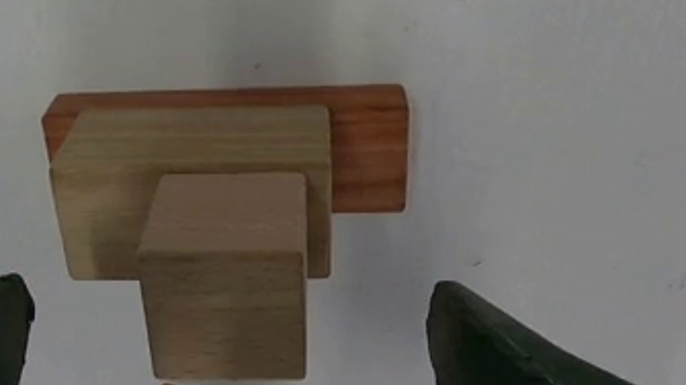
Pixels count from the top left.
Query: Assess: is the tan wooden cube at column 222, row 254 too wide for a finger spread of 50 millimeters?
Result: nope
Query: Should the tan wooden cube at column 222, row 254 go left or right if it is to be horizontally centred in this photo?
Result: right
